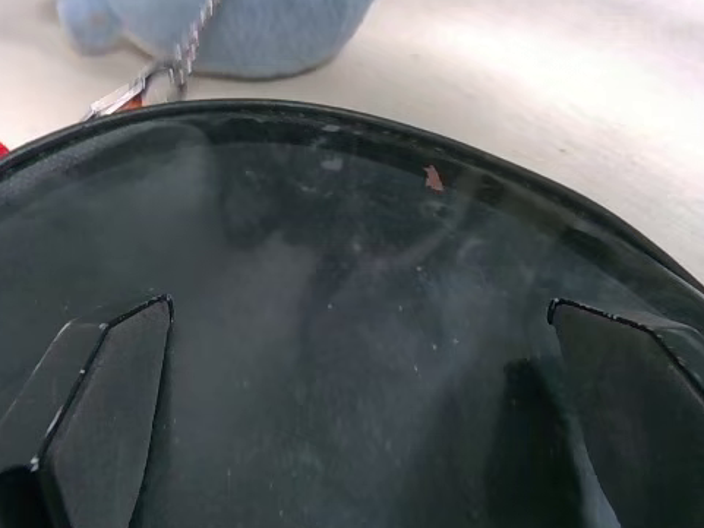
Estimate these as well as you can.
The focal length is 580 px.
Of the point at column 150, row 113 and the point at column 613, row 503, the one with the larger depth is the point at column 150, row 113.
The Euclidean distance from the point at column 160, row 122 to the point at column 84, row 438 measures 10.1 cm.
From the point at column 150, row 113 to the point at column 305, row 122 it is 4.0 cm.
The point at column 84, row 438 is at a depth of 6.4 cm.
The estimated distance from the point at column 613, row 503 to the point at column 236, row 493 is 5.8 cm.
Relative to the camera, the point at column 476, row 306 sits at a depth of 12.6 cm.
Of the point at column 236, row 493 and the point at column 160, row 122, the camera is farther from the point at column 160, row 122.
